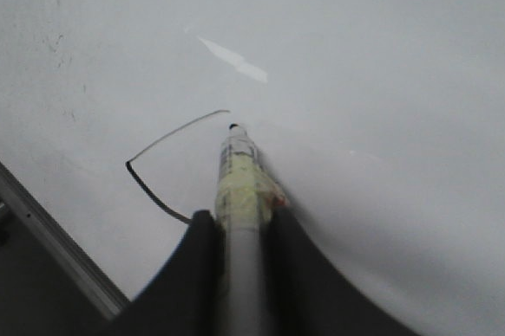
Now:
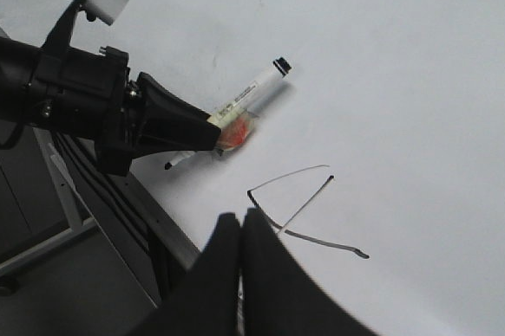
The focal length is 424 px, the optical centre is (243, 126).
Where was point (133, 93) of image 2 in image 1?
moved
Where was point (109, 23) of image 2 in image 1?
moved
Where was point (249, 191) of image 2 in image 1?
[128, 163]
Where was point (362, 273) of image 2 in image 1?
hidden
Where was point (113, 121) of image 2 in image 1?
moved
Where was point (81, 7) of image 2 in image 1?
moved
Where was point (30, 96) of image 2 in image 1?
moved
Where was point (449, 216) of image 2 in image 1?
[422, 173]
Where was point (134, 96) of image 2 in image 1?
moved
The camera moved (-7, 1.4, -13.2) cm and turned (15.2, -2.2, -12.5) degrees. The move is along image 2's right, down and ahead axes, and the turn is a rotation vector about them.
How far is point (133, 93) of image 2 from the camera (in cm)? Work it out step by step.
In image 1: it moved, so can't triangulate
Estimated depth ≈ 32.0 cm
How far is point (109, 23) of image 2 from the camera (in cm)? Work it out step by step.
In image 1: it moved, so can't triangulate
Estimated depth ≈ 29.0 cm
